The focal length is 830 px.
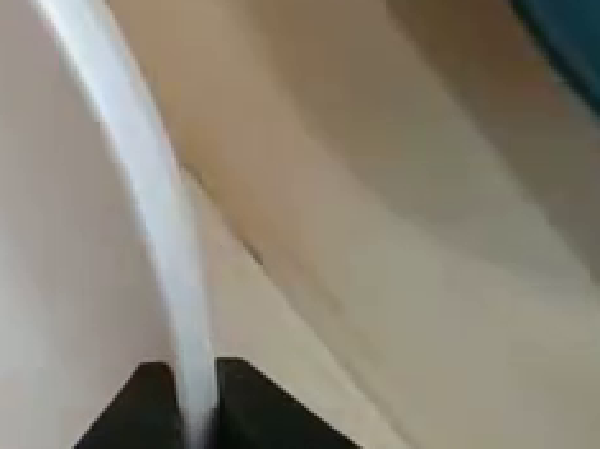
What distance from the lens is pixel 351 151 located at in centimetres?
16.7

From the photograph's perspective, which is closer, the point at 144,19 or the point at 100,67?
the point at 100,67

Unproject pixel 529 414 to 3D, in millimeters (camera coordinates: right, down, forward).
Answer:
(46, 40, 185)

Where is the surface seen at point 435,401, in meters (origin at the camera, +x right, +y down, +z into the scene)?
(0.028, 0.039, 0.189)

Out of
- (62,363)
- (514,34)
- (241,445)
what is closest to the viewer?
(241,445)

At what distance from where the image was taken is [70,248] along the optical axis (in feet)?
0.359

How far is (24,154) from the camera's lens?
10.8 cm

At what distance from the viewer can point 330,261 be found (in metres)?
0.179

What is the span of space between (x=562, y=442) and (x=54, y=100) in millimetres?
135

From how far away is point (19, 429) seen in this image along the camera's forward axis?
0.408 ft

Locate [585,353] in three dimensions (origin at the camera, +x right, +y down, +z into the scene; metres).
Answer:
(0.054, 0.025, 0.176)

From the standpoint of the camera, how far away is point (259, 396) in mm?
93

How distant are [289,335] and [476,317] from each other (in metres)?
0.039

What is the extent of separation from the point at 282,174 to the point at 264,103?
1.5 cm

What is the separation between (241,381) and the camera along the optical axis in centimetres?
9.8

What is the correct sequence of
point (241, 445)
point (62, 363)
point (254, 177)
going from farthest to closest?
point (254, 177), point (62, 363), point (241, 445)

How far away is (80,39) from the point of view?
8.1cm

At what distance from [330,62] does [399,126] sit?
0.69 inches

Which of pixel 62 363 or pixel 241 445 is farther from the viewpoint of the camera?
pixel 62 363

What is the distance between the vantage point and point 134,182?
0.280 feet

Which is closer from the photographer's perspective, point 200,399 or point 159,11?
point 200,399

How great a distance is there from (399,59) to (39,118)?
7.6cm
